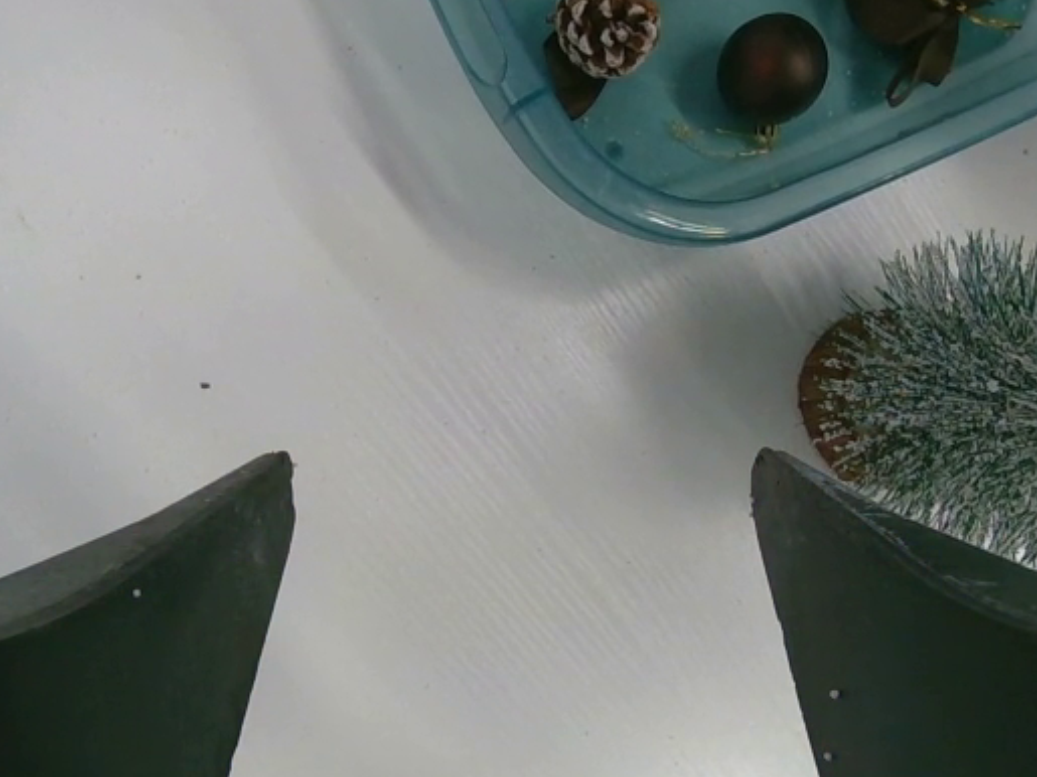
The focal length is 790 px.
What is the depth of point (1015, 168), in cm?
41.2
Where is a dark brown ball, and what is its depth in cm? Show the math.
Location: (772, 67)
Opposite edges: (722, 94), (825, 42)
Size in pixels = √((825 - 722)² + (94 - 42)²) = 115 px
Actual size ≈ 4.7 cm
Depth = focal length × actual size / size in pixels = 790 × 4.7 / 115 = 32.3 cm
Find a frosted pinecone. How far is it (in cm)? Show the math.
Location: (601, 21)
Opposite edges: (556, 38), (655, 5)
Size in pixels = √((655 - 556)² + (38 - 5)²) = 104 px
Actual size ≈ 4.3 cm
Depth = focal length × actual size / size in pixels = 790 × 4.3 / 104 = 32.7 cm
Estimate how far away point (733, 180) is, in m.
0.369
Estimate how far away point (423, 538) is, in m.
0.336
